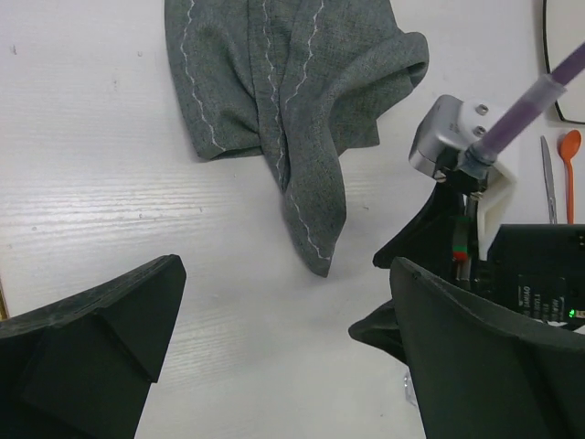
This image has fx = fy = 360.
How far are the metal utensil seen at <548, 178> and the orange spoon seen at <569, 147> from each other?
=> Approximately 2.5 in.
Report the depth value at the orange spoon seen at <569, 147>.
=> Approximately 21.1 in.
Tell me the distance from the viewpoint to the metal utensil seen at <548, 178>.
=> Approximately 20.6 in.
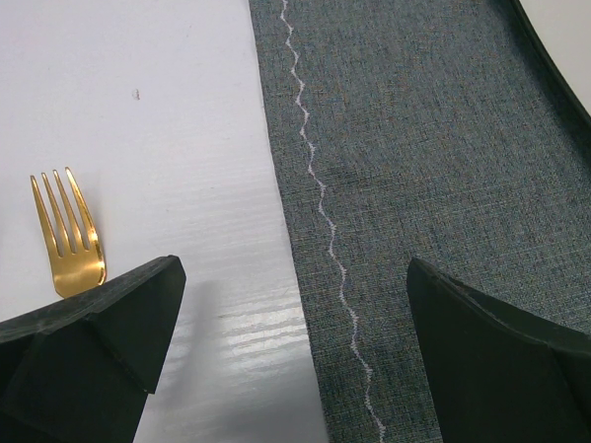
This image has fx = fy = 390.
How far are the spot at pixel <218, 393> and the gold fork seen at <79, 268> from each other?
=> Approximately 3.3 in.
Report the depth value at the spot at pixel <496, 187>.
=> Approximately 7.7 in.
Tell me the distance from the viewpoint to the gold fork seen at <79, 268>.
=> Approximately 7.0 in.
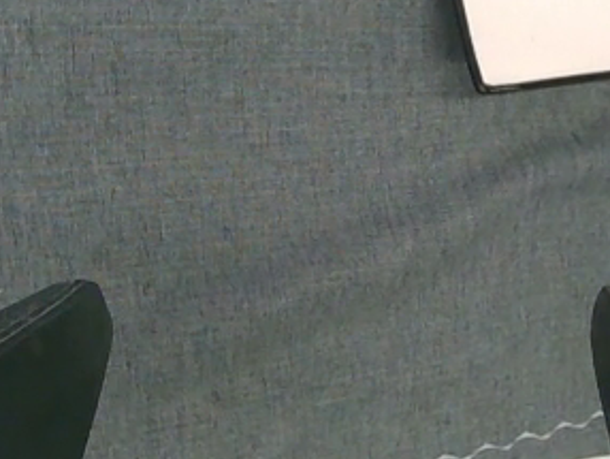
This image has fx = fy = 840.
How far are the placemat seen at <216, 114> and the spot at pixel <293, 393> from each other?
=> Approximately 4.7 in.
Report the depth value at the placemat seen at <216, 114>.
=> Approximately 12.9 in.
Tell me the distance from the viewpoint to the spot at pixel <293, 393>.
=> Approximately 14.0 in.
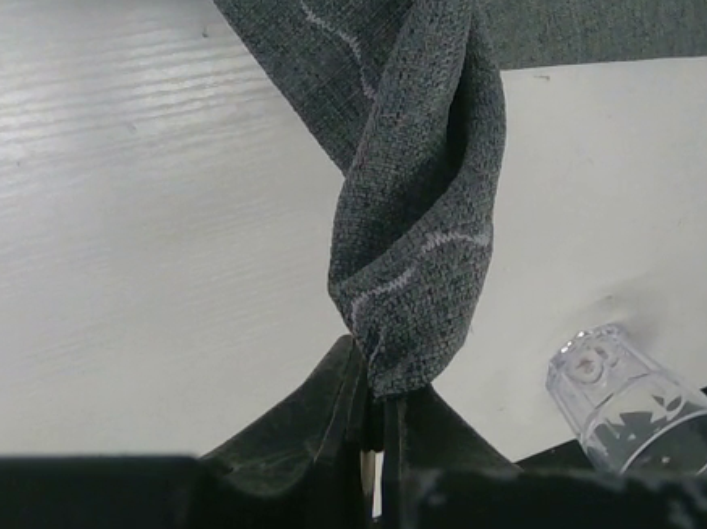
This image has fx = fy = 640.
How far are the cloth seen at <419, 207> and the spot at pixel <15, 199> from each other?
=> Approximately 7.4 in.
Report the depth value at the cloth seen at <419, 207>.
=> Approximately 4.6 in.
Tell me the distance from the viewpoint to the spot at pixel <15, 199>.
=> Approximately 9.7 in.
